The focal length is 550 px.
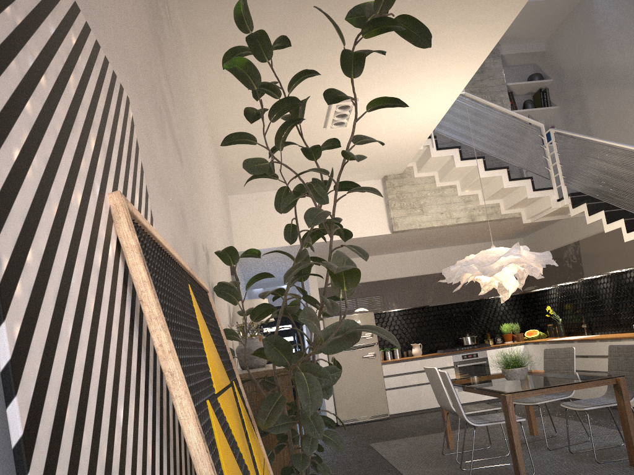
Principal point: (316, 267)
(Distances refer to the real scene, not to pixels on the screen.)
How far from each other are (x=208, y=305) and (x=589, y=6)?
7.52 metres

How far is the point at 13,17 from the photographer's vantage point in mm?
707

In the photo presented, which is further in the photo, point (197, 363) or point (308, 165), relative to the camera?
point (308, 165)

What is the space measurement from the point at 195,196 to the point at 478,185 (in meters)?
5.41

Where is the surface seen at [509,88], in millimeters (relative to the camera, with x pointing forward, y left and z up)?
(8546, -2997, 2792)

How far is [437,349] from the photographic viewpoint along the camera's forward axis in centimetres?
957

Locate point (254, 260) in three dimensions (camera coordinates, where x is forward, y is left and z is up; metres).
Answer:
(8.51, 0.97, 0.12)

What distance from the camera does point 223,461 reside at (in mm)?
1162

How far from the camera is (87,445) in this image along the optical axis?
634mm

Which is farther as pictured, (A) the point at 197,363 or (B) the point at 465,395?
(B) the point at 465,395

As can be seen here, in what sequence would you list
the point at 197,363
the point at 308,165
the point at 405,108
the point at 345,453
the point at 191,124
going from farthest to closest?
the point at 308,165, the point at 345,453, the point at 405,108, the point at 191,124, the point at 197,363

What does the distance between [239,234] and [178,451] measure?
6665mm

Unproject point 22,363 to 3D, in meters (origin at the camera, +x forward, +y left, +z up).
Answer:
(0.52, 0.28, -0.09)

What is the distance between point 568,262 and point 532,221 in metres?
0.85

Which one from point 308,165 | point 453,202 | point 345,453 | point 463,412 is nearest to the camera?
point 463,412

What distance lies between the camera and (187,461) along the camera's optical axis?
1207 millimetres

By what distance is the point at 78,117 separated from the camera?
3.05 ft

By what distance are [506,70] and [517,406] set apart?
17.5 feet

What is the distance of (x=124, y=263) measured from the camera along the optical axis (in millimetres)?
1023

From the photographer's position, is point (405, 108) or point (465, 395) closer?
point (405, 108)

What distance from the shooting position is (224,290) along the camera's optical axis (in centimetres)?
356

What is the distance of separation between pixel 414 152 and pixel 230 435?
19.9 ft

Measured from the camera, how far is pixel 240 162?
652 cm
